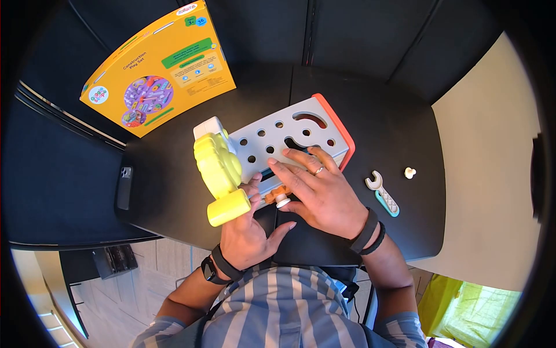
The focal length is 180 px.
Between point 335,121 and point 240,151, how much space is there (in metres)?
0.178

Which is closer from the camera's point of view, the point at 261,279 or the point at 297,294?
the point at 297,294

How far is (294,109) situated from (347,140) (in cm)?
11.0

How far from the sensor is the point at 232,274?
10.44 inches

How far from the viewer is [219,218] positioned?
0.479 feet

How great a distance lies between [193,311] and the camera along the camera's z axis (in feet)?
0.934

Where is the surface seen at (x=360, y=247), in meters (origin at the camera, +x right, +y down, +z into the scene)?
(0.136, 0.107, 0.239)

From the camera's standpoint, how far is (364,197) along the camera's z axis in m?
0.428

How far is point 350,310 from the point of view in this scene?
50.9cm

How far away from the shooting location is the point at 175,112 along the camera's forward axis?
48.7cm

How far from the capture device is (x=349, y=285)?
45.1cm

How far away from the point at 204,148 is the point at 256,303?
298 millimetres

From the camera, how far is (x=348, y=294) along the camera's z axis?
1.437ft

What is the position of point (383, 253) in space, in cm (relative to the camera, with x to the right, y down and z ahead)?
(19.0, 12.8, 24.7)

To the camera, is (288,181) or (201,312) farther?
(201,312)

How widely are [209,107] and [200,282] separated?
483 mm

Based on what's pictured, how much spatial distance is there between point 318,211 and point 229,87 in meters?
0.454

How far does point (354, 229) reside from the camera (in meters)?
0.241

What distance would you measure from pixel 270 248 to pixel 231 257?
6.7 cm

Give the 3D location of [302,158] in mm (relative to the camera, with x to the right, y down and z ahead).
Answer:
(43, -31, 261)
